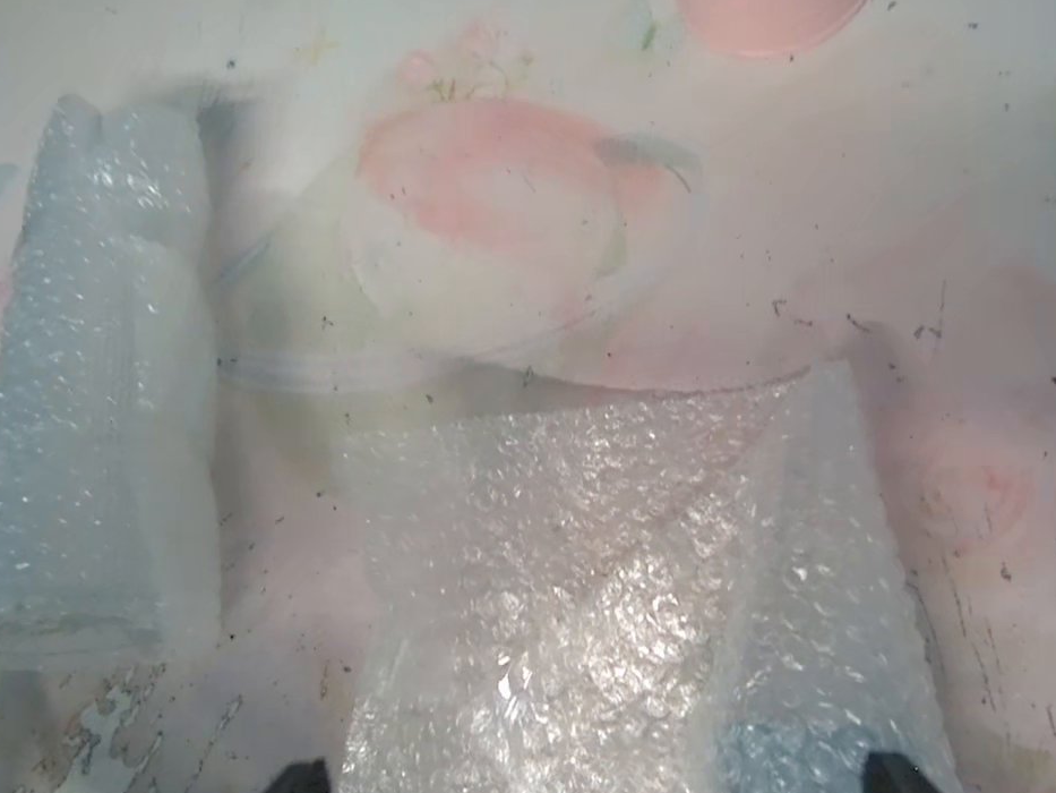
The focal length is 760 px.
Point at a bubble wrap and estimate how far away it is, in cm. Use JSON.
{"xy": [85, 539], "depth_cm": 28.1}
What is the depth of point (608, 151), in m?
0.357
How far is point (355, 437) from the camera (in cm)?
34.6
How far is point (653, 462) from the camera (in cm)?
28.7
